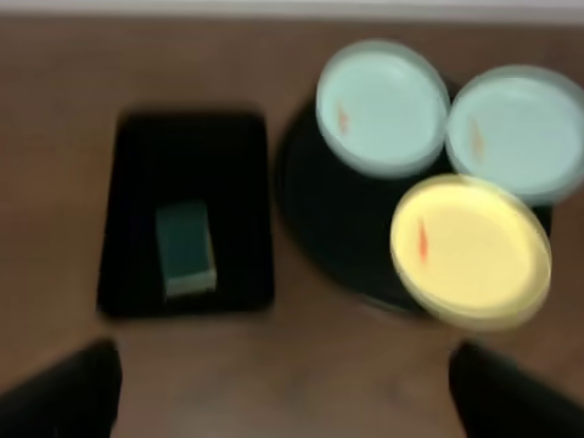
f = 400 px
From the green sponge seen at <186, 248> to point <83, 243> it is 5 in.
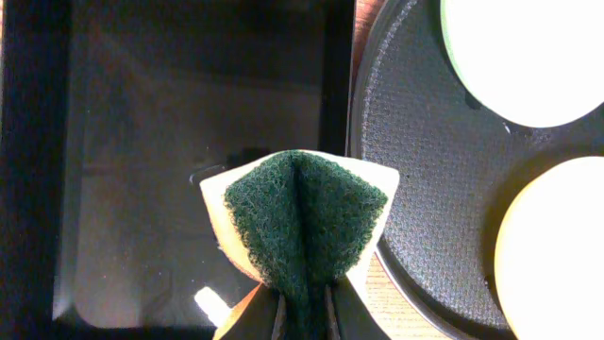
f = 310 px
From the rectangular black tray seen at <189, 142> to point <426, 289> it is 8 in.
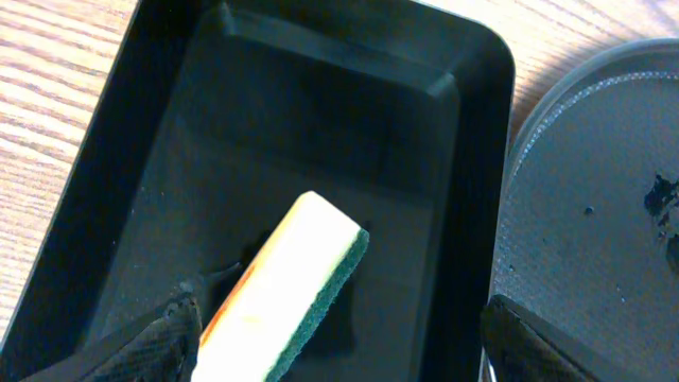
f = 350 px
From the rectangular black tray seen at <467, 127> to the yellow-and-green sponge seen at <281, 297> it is 6 in.
